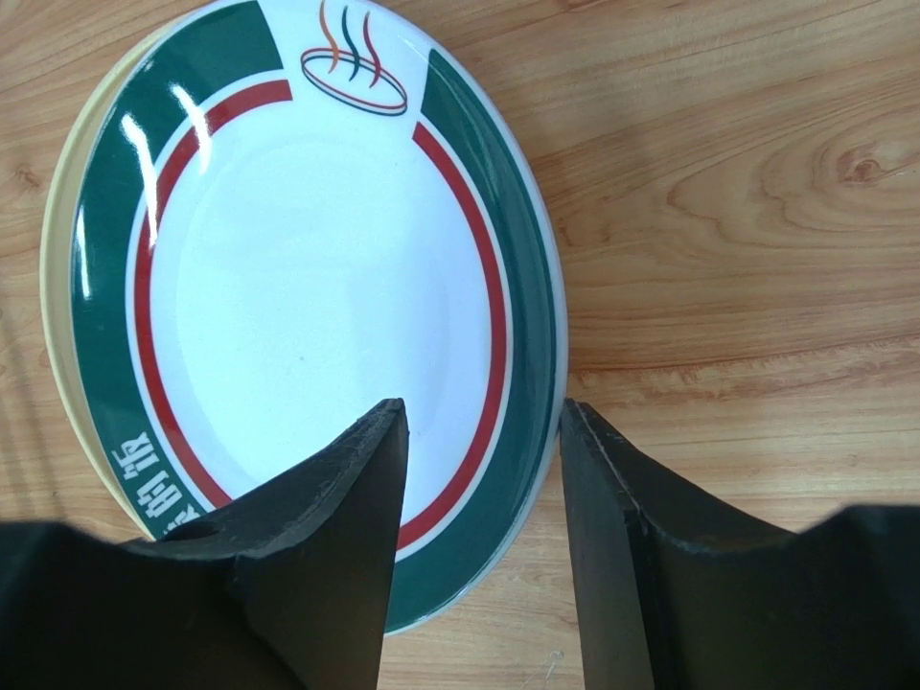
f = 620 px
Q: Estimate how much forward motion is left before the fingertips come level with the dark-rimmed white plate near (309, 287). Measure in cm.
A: 7.1 cm
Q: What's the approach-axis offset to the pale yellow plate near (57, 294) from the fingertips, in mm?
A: 82 mm
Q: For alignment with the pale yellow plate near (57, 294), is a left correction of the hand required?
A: yes
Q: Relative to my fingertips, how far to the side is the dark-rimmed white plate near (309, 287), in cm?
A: 6.0 cm to the left
